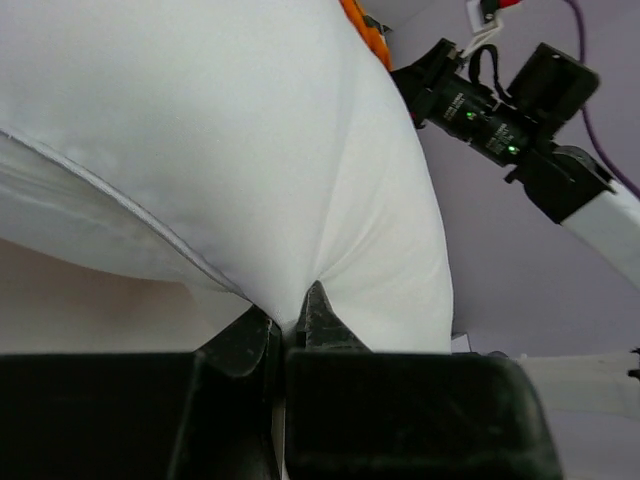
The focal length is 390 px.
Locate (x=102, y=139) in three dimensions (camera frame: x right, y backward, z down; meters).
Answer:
(-0.054, -0.099, -0.025)

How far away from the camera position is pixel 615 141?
0.670 meters

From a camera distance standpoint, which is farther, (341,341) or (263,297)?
(263,297)

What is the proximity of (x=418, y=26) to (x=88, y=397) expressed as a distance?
1053 mm

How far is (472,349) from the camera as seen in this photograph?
33.12 inches

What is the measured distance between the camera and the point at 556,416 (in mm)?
706

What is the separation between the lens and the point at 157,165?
102mm

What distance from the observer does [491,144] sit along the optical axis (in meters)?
0.424

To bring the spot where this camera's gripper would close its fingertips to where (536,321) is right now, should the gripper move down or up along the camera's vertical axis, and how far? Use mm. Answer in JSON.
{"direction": "down", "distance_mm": 144}

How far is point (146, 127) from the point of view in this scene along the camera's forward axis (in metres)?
0.101

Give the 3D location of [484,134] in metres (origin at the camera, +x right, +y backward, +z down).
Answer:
(0.181, -0.423, -0.111)

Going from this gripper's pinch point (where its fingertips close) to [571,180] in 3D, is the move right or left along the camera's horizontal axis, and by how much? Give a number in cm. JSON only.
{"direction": "right", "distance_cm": 25.8}

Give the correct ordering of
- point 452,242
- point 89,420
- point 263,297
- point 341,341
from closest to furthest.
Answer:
point 89,420
point 341,341
point 263,297
point 452,242

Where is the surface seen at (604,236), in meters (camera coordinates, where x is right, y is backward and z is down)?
(0.287, -0.390, -0.001)

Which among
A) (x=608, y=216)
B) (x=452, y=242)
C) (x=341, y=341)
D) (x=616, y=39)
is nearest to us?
(x=341, y=341)

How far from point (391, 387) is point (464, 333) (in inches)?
35.43

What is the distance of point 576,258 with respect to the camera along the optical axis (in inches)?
27.93

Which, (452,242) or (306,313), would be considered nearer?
(306,313)

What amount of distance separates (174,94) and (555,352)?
0.837m

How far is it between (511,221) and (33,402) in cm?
85.9

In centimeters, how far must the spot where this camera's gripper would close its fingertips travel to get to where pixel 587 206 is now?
36.6

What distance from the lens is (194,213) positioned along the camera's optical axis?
4.16 inches

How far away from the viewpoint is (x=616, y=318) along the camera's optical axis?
26.45 inches

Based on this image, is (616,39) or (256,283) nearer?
(256,283)

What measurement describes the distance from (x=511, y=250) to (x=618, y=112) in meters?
0.291

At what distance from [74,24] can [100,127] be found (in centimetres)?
2.6

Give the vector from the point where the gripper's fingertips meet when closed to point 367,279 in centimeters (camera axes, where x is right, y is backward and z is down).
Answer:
(2.7, -1.8, 0.1)
